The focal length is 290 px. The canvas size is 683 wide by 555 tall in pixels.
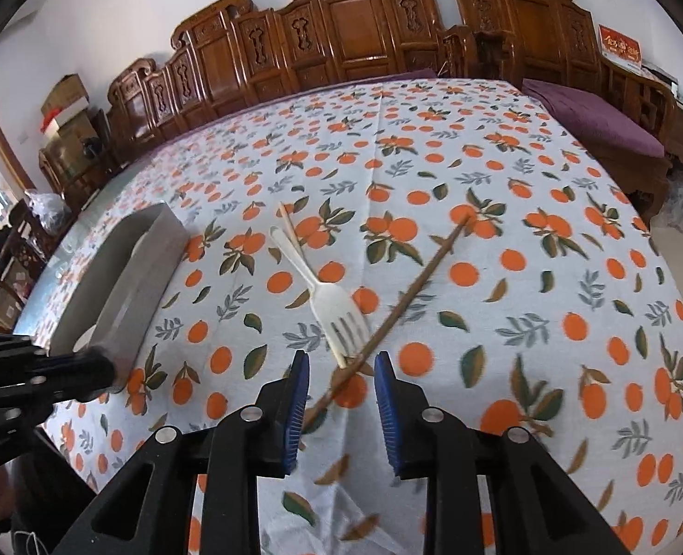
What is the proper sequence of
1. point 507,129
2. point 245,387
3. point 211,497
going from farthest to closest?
point 507,129 > point 245,387 > point 211,497

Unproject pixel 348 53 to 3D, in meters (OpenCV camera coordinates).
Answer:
(0.030, -0.989, 0.967)

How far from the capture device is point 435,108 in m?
0.387

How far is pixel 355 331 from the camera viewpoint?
0.578 feet

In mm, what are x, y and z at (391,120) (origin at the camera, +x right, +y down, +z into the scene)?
(75, -237, 379)

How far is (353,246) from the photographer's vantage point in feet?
0.745

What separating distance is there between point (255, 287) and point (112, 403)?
18.7cm

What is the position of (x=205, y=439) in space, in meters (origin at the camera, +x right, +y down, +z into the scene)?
(-0.042, 0.049, 0.070)

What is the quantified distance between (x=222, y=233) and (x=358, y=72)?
3.751ft

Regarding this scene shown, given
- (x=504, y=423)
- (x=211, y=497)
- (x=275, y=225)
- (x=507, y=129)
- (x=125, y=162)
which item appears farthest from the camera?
(x=125, y=162)

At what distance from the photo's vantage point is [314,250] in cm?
23.5

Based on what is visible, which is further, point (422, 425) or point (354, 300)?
point (354, 300)

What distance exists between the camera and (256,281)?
22.9cm

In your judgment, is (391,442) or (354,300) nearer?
(391,442)

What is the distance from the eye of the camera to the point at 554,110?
52.0 centimetres

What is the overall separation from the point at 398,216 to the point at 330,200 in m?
0.074

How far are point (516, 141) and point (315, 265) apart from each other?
30.1 cm

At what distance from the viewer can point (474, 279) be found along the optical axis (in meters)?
0.182

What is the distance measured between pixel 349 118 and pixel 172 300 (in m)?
0.380

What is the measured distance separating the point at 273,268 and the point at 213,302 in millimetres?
61

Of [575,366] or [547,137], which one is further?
[547,137]

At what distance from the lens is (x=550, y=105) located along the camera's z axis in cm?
53.2

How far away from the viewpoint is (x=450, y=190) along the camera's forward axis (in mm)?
245
